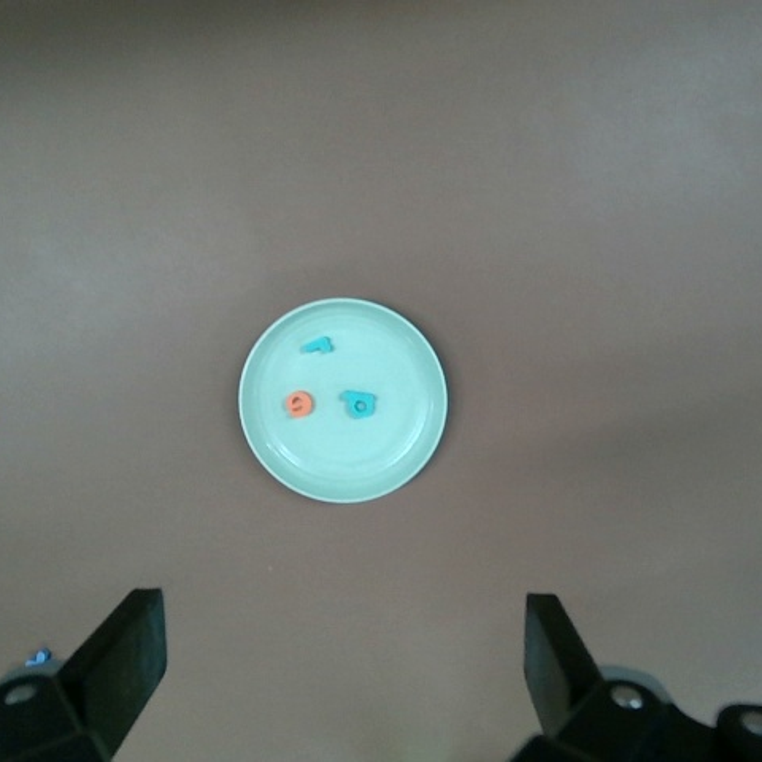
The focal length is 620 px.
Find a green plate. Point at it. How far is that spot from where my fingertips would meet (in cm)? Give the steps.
Where the fingertips would meet: pixel (350, 607), depth ≈ 16.4 cm
Green plate: pixel (411, 421), depth ≈ 61.3 cm
Ahead = object depth - fingertip depth = 61.3 - 16.4 = 44.9 cm
Right of the fingertips ≈ 3.1 cm
Down from the fingertips ≈ -2.2 cm
Straight-line distance = √(ahead² + right² + down²) = √(44.9² + 3.1² + (-2.2)²) = 45.1 cm
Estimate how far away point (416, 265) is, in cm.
59.7
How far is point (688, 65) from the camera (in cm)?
57.5
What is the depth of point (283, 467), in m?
0.61
